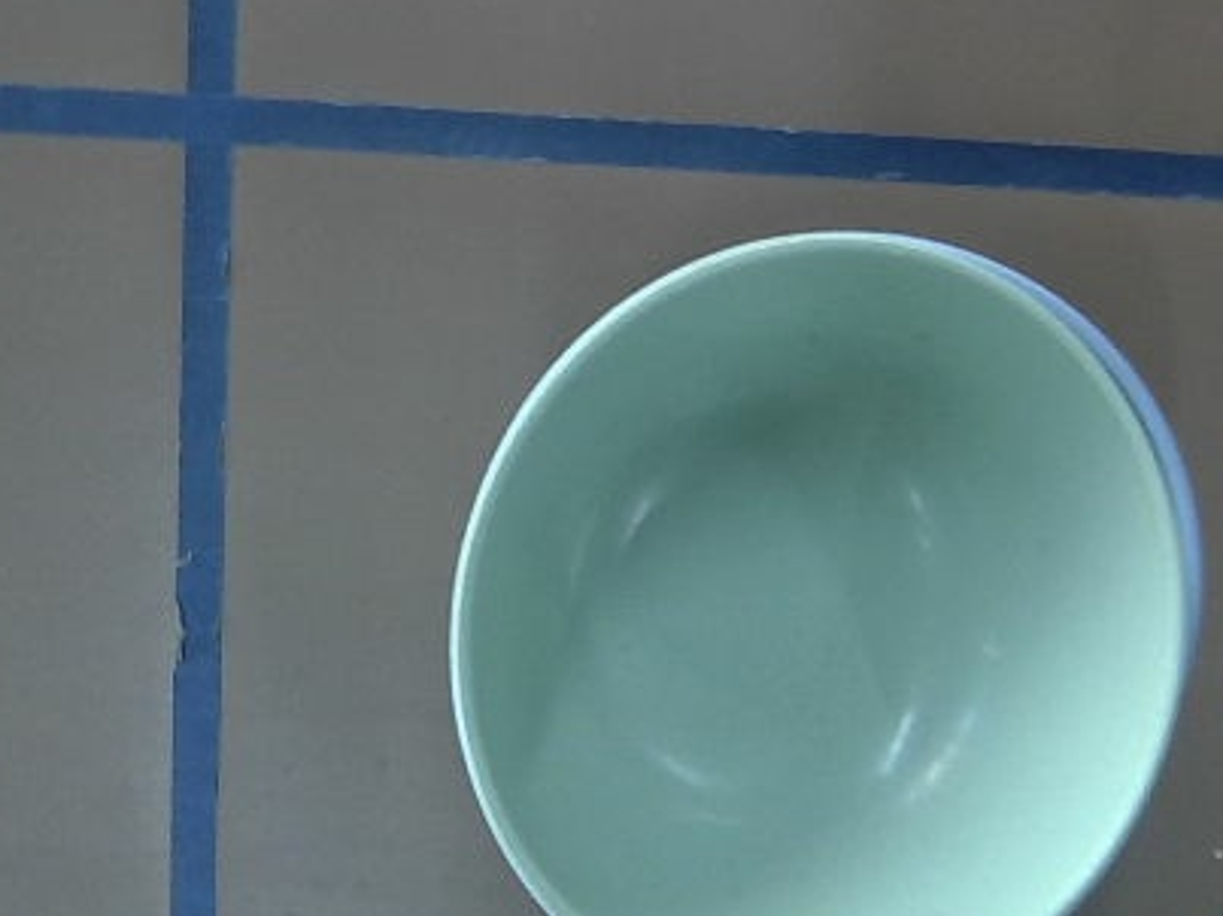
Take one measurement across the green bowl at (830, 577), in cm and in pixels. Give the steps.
True size ~ 13.4 cm
Edge pixels: (468, 525), (1170, 730)
Size in pixels = sqrt((1170 - 468)**2 + (730 - 525)**2) = 731 px
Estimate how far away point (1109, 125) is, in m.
0.303
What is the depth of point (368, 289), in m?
0.302
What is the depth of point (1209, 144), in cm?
30.4
